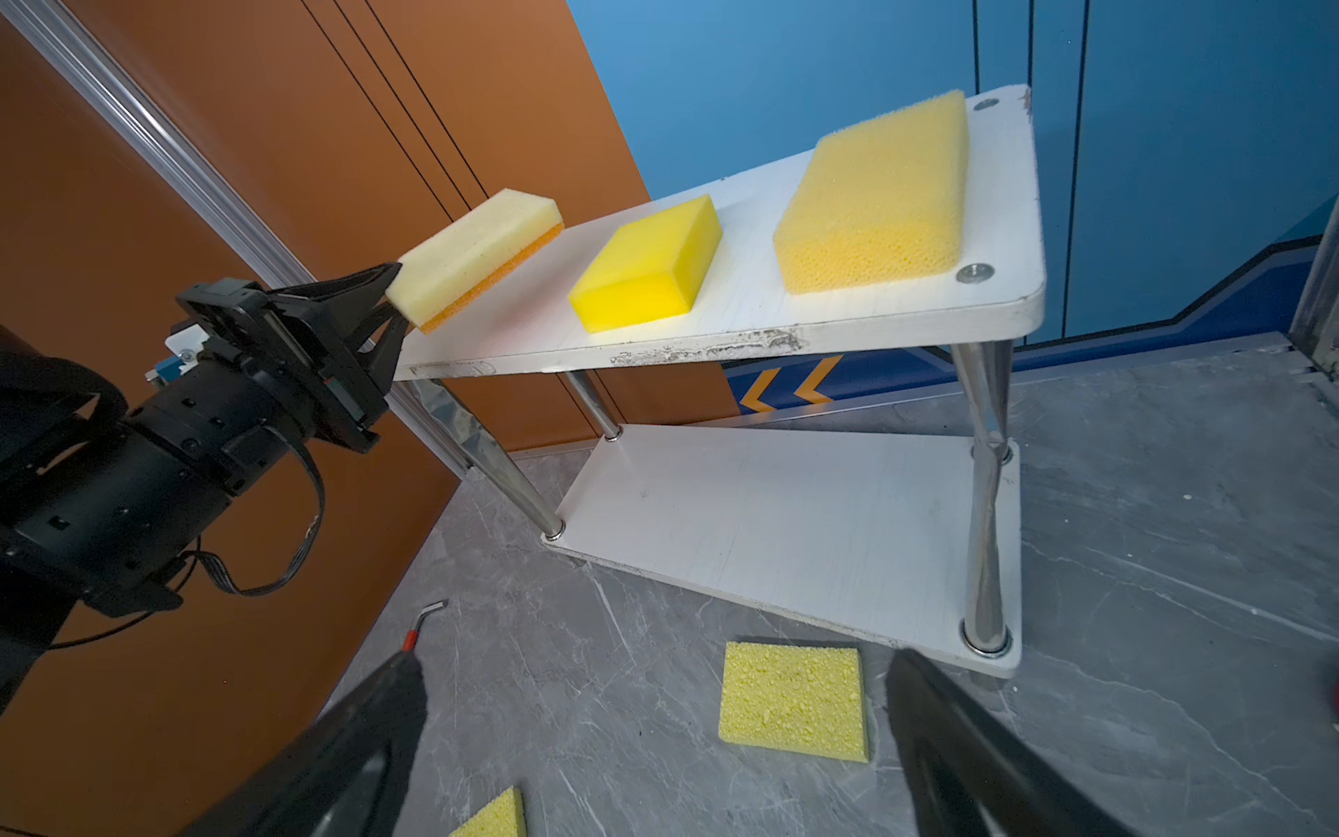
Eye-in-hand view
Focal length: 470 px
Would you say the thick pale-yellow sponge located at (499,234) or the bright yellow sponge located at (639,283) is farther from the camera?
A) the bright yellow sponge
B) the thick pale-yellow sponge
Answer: B) the thick pale-yellow sponge
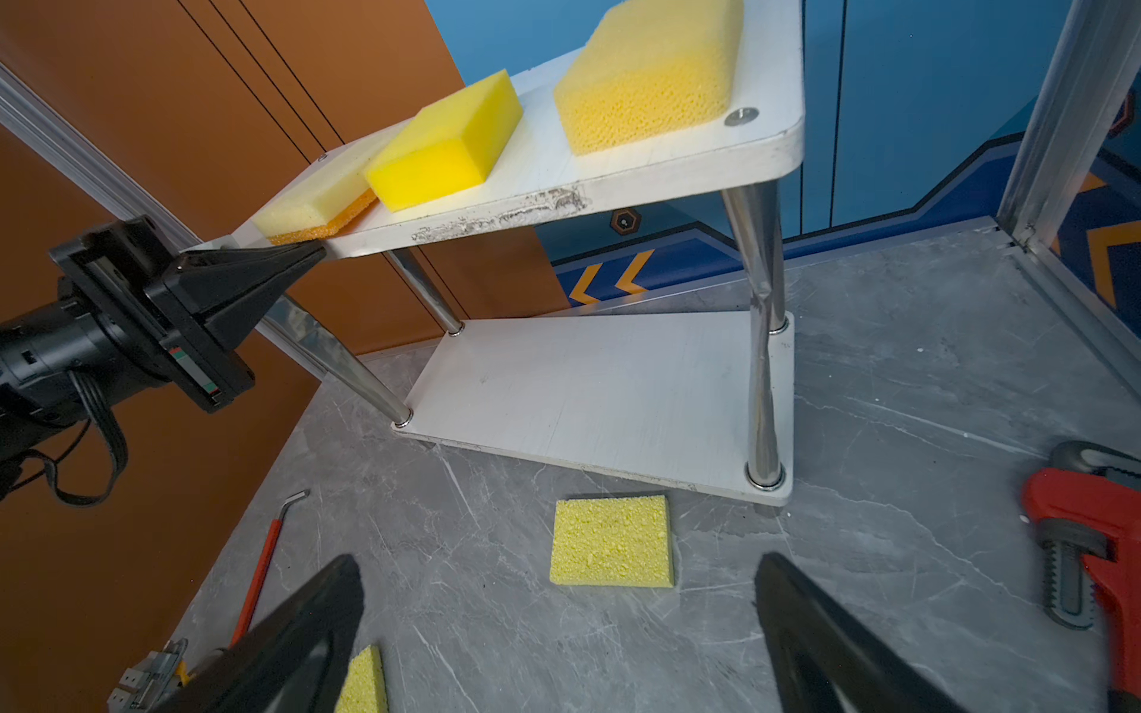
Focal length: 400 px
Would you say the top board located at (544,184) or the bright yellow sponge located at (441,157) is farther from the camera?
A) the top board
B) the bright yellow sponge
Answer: B) the bright yellow sponge
